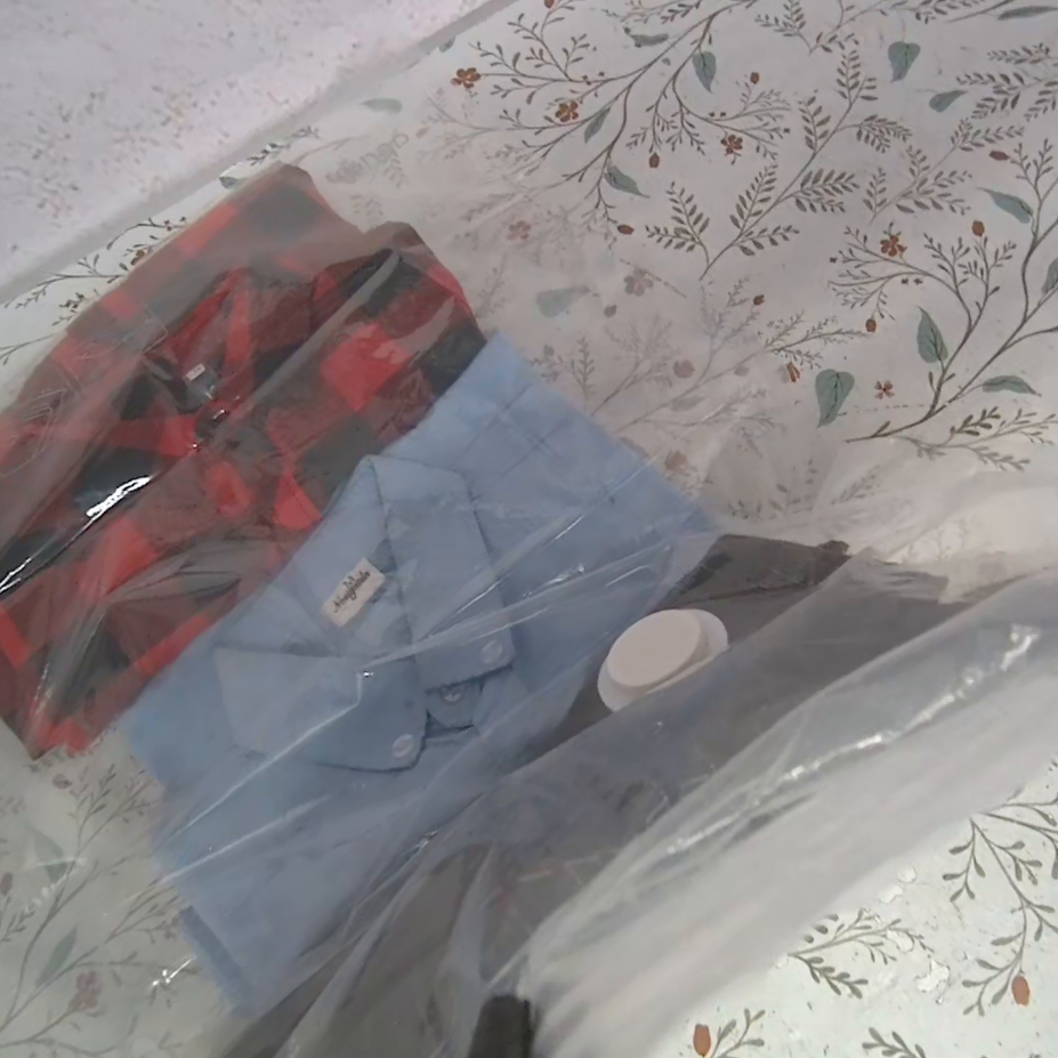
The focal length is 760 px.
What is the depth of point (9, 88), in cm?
42.4
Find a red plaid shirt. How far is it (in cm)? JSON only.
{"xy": [289, 333], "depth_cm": 44.1}
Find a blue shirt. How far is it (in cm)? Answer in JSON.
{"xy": [411, 656], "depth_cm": 38.1}
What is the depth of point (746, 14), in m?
0.480
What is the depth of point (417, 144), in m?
0.482
